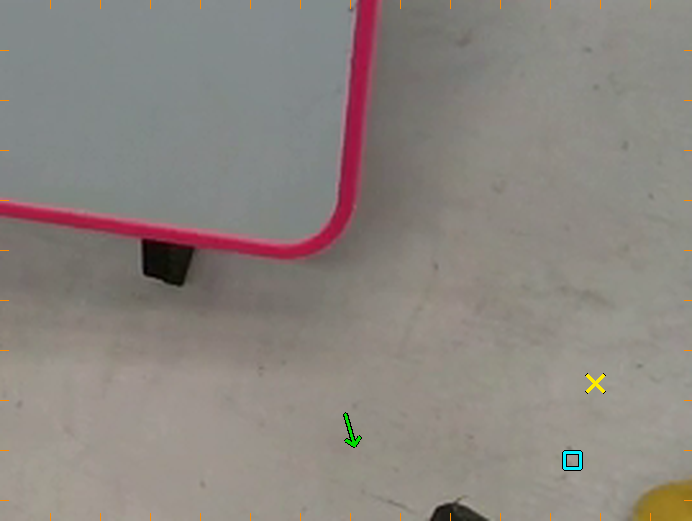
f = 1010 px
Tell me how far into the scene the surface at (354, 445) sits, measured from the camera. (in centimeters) It's 38.6 cm away.
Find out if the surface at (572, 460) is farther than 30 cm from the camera Yes
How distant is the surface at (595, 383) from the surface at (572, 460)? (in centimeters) approx 2.9 cm
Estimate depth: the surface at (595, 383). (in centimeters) I'd say 37.4 cm.
